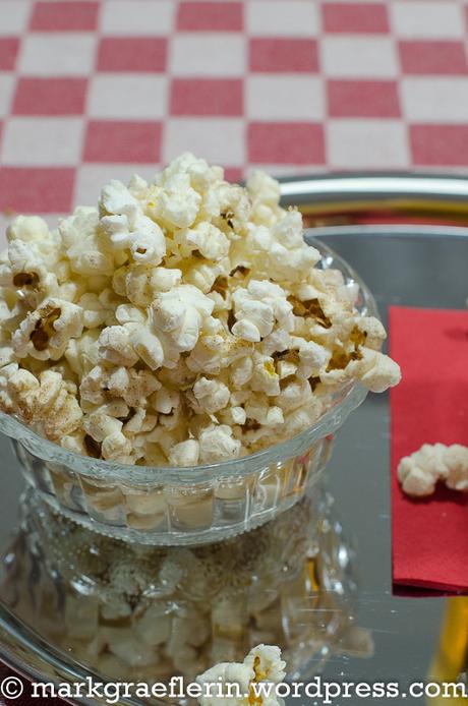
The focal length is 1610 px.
Find the distance between the ridged glass bowl base @ column 174, row 498 and the camera. Roughly is fine. Use a full sentence.
The camera is separated from the ridged glass bowl base @ column 174, row 498 by 19 inches.
Any idea how far the popcorn @ column 48, row 330 is from point column 418, row 520? Roughly is fine. Use a full sentence.
Going straight from the popcorn @ column 48, row 330 to point column 418, row 520 covers 6 inches.
Tell me the distance from the viewpoint to the popcorn @ column 48, row 330. Roughly is fine. Use a full sentence.
The distance from the camera to the popcorn @ column 48, row 330 is 19 inches.
I want to know how far point column 394, row 468 is from the camera. Roughly is fine. Use a full sentence.
From the viewpoint of this photo, point column 394, row 468 is 22 inches away.
Is point column 277, row 401 more distant from the camera than 10 inches? Reply YES or NO.
YES
Checking: how far is point column 314, row 362 from my camera right now? Roughly is fine. Use a full sentence.
In camera coordinates, point column 314, row 362 has a depth of 19 inches.
Give me the range from the camera to point column 418, row 520. Roughly is fine. Use a full sentence.
Point column 418, row 520 is at a depth of 21 inches.
